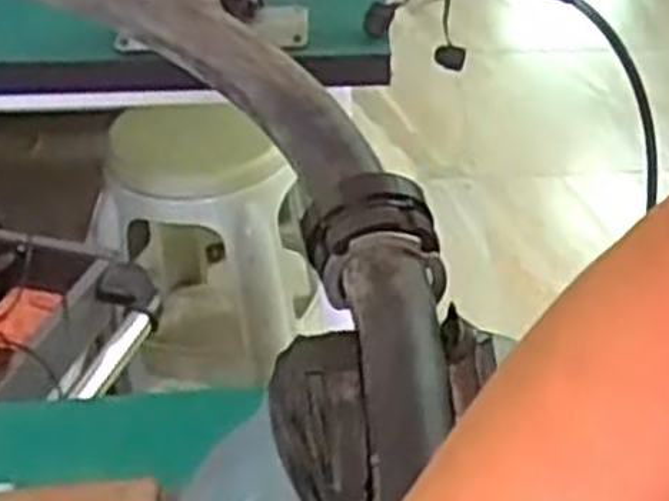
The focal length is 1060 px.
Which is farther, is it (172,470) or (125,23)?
(172,470)

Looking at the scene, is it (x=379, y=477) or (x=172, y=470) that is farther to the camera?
(x=172, y=470)

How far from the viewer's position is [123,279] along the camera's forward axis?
1025 millimetres

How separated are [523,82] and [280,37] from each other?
1.820 metres

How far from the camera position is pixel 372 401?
1.441 feet

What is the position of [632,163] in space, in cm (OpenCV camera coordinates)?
(75.4, -21.9, 260.1)

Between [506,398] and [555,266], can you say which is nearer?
[506,398]

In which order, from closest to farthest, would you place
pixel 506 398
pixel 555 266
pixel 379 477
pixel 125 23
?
pixel 506 398 < pixel 379 477 < pixel 125 23 < pixel 555 266

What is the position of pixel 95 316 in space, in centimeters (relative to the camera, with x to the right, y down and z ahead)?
(-21.6, 5.9, 103.7)

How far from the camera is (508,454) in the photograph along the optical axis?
281 mm

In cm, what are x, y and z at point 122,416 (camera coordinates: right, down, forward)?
(-13.6, 10.8, 73.9)

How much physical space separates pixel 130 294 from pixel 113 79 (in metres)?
0.278

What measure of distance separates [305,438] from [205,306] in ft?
6.014

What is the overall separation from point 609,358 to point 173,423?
50.4 centimetres

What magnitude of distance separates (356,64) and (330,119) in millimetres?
589

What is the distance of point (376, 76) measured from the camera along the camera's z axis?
1.123 metres

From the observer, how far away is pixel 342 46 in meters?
1.145

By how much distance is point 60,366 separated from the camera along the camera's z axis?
1.037 m

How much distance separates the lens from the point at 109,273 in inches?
40.49

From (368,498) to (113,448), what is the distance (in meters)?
0.371

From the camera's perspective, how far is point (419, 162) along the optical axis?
9.165ft

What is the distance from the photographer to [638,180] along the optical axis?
104.01 inches

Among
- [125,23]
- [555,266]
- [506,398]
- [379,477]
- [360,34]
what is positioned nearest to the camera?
[506,398]
